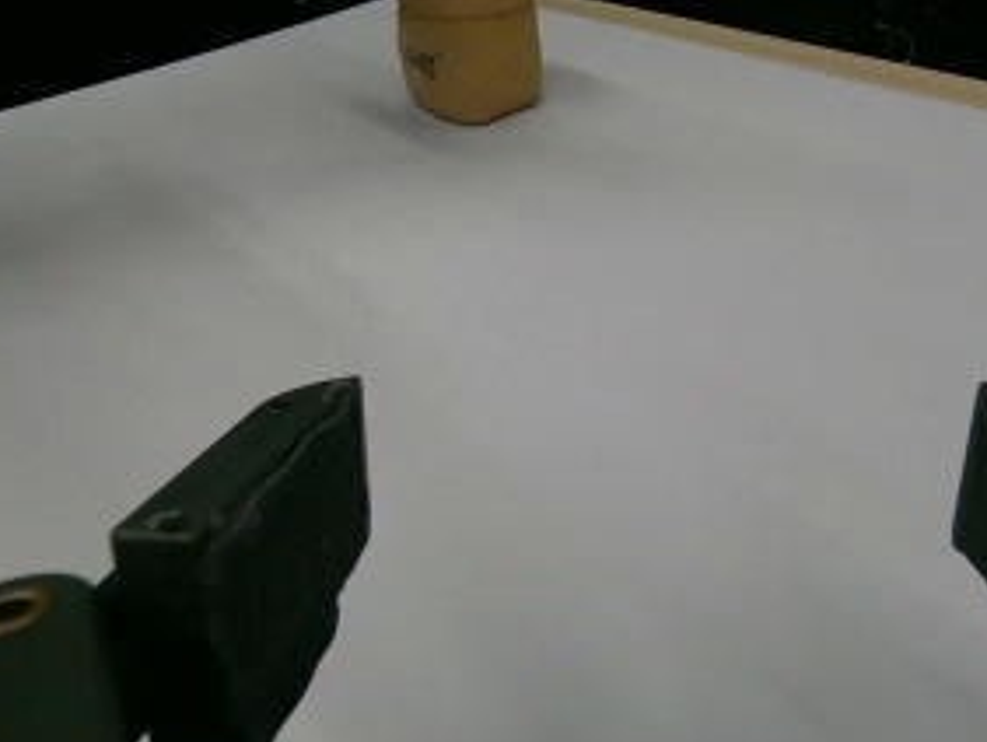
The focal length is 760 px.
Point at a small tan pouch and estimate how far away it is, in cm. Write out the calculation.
Pixel: (470, 33)
Edges: (399, 39), (538, 29)
Span in pixels = √((538 − 399)² + (39 − 29)²) = 139 px
Actual span ≈ 7.7 cm
Distance = focal length × actual span ÷ span in pixels = 760 × 7.7 ÷ 139 = 42.1 cm
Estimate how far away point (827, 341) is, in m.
0.261
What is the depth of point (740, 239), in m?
0.315
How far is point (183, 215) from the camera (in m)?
0.371
